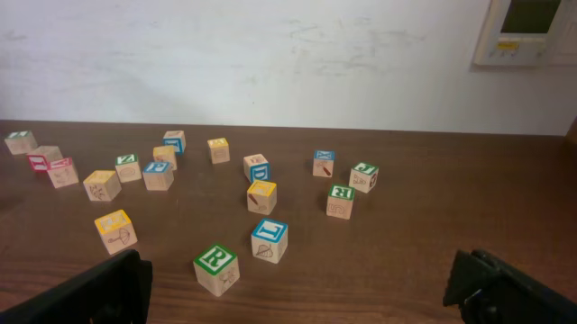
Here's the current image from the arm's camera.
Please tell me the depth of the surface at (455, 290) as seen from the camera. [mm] 85mm.
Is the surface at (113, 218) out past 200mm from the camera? Yes.
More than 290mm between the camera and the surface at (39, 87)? Yes.
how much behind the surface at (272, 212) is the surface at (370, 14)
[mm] 159mm.
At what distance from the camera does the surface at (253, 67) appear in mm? 596mm.
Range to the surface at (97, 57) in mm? 591mm.
